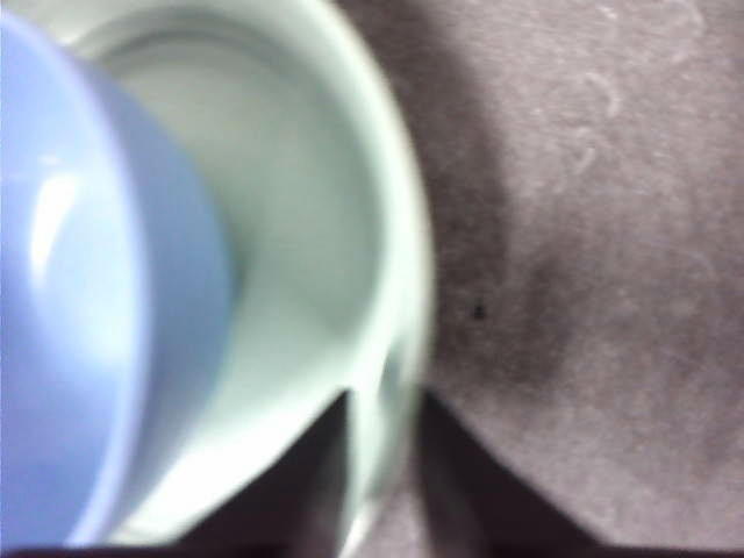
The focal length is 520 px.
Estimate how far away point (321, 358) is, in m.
0.145
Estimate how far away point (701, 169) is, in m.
0.113
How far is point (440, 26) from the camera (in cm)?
13.4
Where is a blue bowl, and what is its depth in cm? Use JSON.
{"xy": [117, 272], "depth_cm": 15.8}
